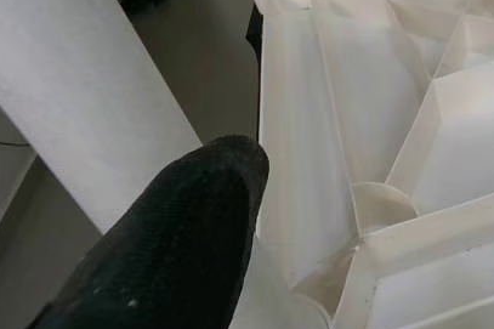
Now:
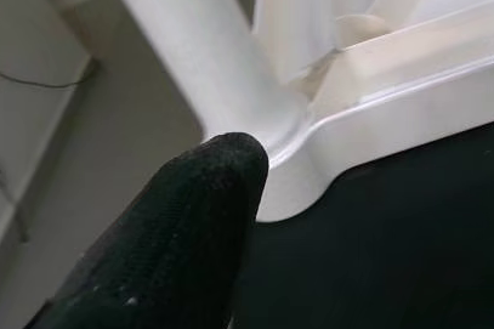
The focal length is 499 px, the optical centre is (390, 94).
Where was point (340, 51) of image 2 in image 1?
[360, 240]
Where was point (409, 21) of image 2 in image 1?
[426, 175]
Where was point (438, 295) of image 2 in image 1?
out of view
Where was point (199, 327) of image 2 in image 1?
on the gripper
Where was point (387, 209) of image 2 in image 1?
out of view
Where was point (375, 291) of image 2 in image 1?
out of view
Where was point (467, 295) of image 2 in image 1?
out of view
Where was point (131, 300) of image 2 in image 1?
on the gripper
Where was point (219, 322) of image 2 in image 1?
on the gripper
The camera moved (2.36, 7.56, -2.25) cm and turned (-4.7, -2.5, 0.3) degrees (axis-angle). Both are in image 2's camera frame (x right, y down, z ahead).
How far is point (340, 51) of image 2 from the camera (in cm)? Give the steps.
Match in image 1: (360, 240)
Lens distortion: small
Corrected for the turn = (360, 240) rotated by (4.7, 2.5, -0.3) degrees = (383, 196)
Shift in y = 196 - 51 = 145 px
Pixels from centre = 196 - 94 = 102 px
Depth = (focal length * move down - pixels from centre * move ahead) / shift = (499 * 7.56 - 102 * (-2.25)) / 145 = (3772.44 - (-229.5)) / 145 = 4001.94 / 145 = 27.6 cm
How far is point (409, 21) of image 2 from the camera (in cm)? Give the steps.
Match in image 1: (426, 175)
Lens distortion: small
Corrected for the turn = (426, 175) rotated by (4.7, 2.5, -0.3) degrees = (448, 133)
Shift in y = 133 - 21 = 112 px
Pixels from centre = 133 - 94 = 39 px
Depth = (focal length * move down - pixels from centre * move ahead) / shift = (499 * 7.56 - 39 * (-2.25)) / 112 = (3772.44 - (-87.75)) / 112 = 3860.19 / 112 = 34.5 cm
